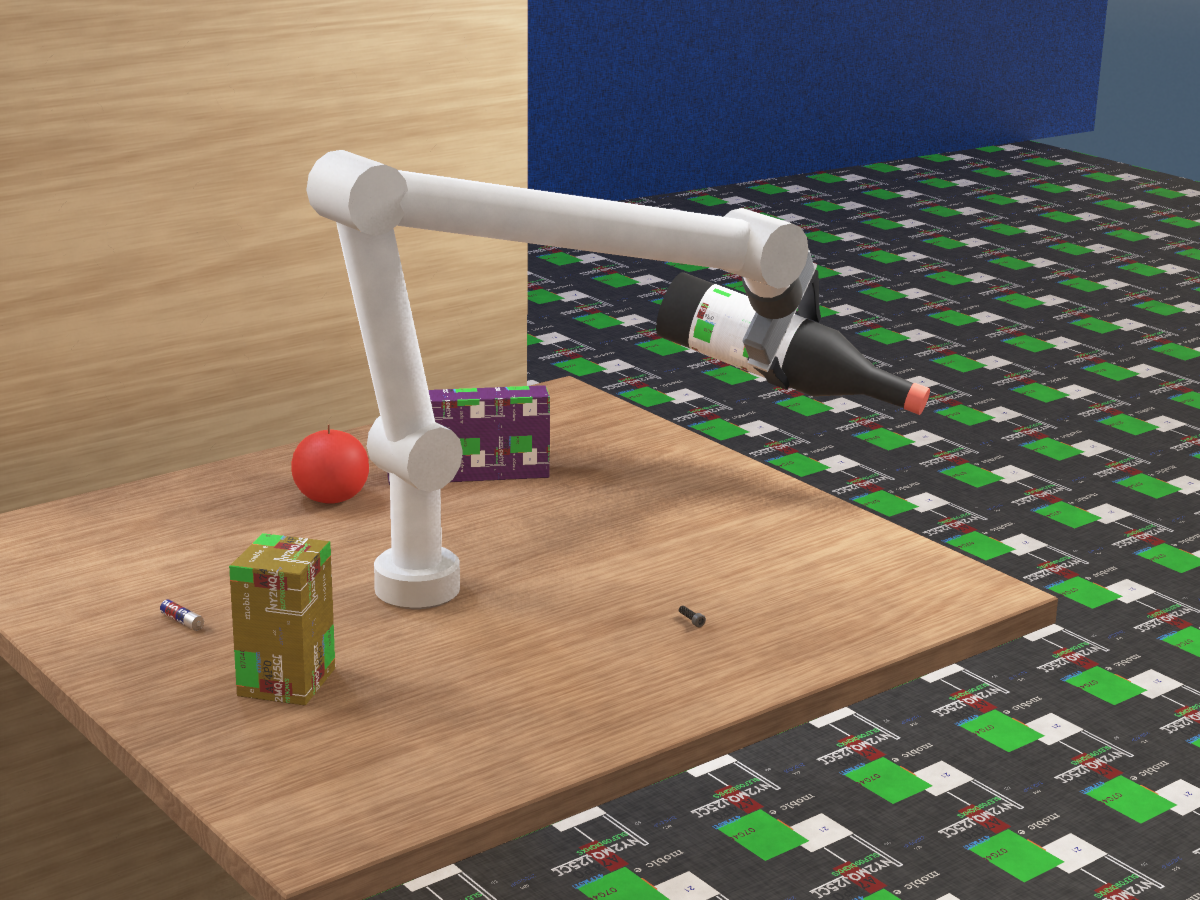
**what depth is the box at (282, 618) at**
1.69 m.

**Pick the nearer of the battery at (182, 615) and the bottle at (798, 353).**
The battery.

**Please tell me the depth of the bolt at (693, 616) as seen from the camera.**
1.87 m.

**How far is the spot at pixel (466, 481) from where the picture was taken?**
2.19 m.

